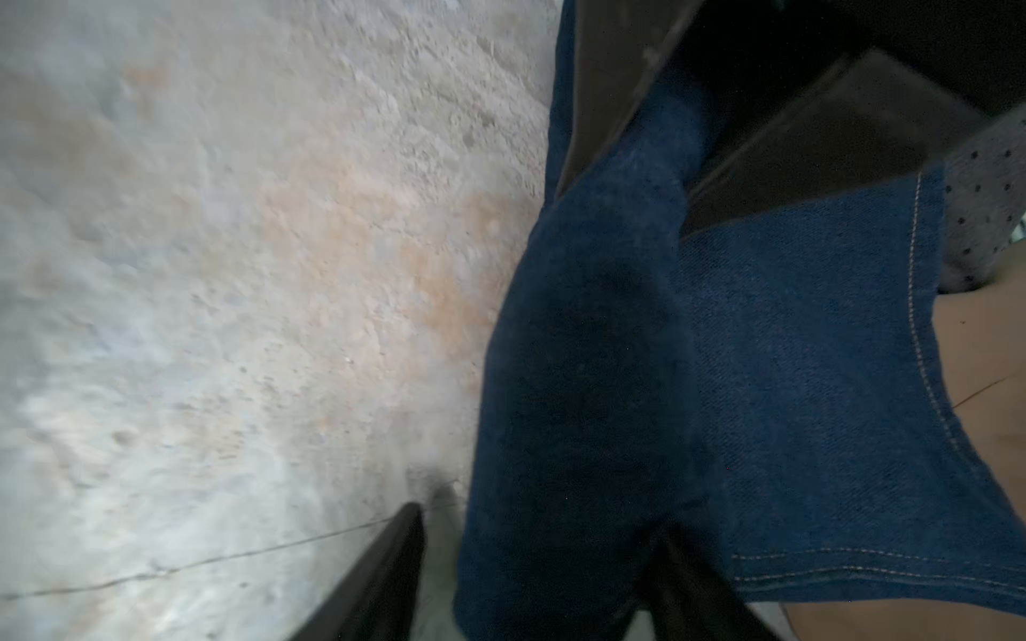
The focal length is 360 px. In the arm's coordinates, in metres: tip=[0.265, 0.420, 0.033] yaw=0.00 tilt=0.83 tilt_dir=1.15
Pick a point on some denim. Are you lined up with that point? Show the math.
Denim: pixel (714, 385)
Where the gripper would land if lowered straight down: (481, 503)
Offset right in the image ≈ 0.087 m
Offset up in the image ≈ 0.038 m
Image right, in the arm's axes = (cos(yaw), sin(yaw)) = (cos(0.00), sin(0.00)) = (1.000, 0.000)
Image up, in the arm's axes = (-sin(yaw), cos(yaw)) = (0.000, 1.000)
Move = offset right · image right + offset up · image up = 0.087 · (1.000, 0.000) + 0.038 · (0.000, 1.000) = (0.087, 0.038) m
Goal = tip + move = (0.265, 0.420) + (0.087, 0.038) = (0.352, 0.458) m
Distance to move = √(0.087² + 0.038²) = 0.095 m
Lined up (within 0.02 m)? 0.095 ≥ 0.02, so no
